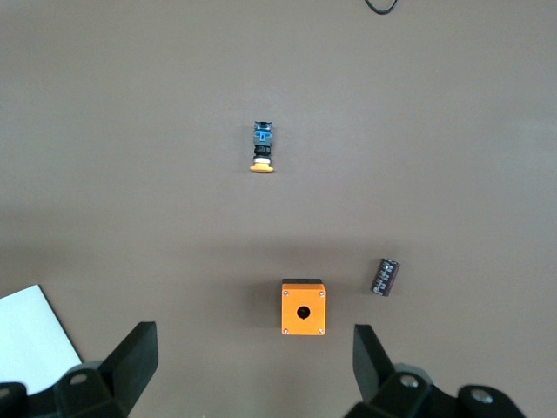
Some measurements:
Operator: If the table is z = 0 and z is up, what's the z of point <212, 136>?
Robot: About 0 mm
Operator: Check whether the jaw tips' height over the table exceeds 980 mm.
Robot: Nope
